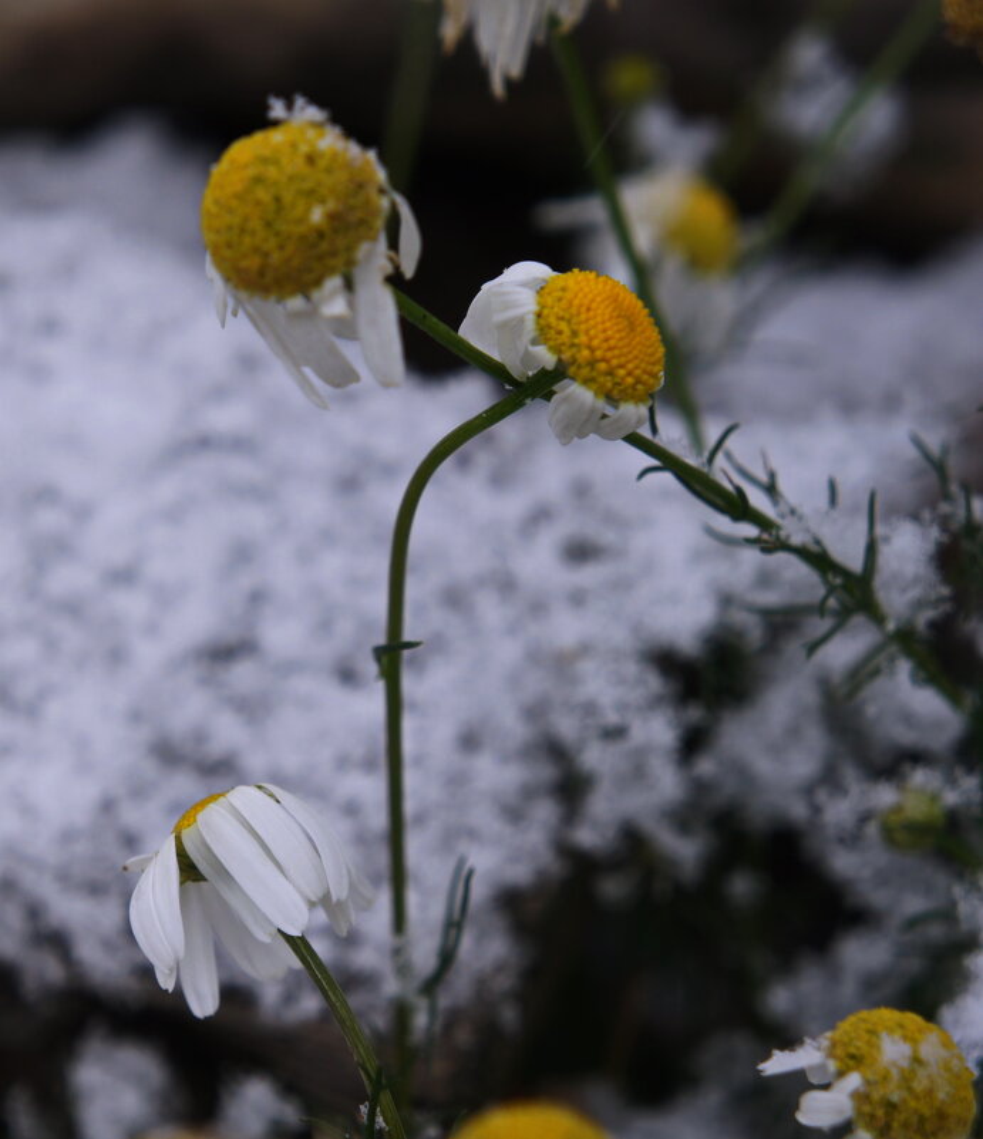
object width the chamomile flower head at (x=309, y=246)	1.4 centimetres
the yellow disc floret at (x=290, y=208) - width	1.3 centimetres
